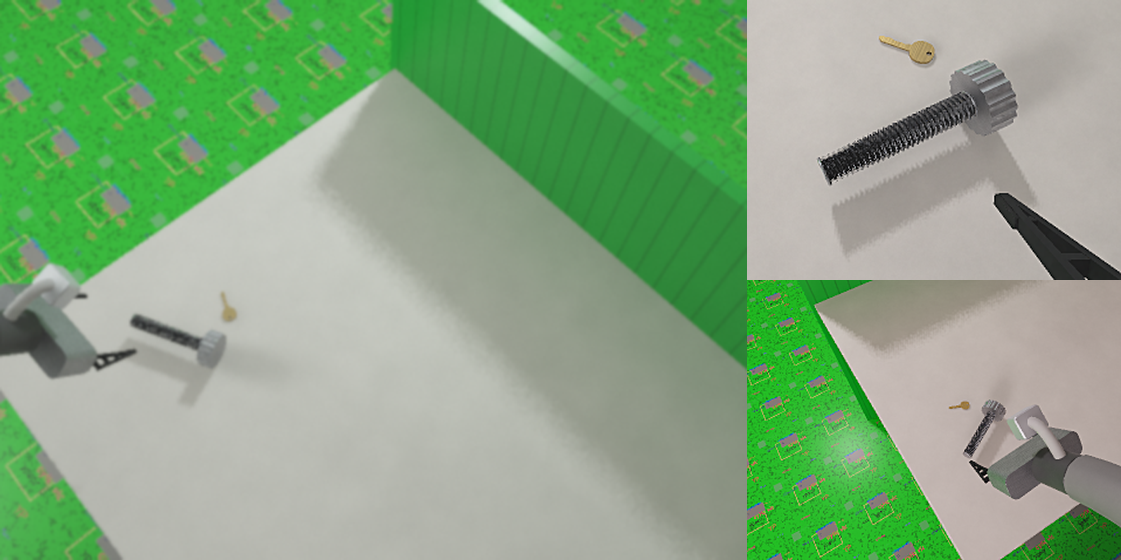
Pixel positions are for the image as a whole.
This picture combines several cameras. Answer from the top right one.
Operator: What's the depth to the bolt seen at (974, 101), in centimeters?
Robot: 22.1 centimeters.
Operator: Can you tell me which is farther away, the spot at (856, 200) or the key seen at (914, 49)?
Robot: It would be the key seen at (914, 49).
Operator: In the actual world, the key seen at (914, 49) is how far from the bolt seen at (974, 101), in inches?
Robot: ~3.0 inches
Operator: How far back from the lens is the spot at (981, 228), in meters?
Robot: I'd estimate 0.229 meters.
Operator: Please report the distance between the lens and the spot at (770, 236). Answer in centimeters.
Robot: About 20.3 centimeters.
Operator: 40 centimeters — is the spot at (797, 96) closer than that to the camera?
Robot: yep
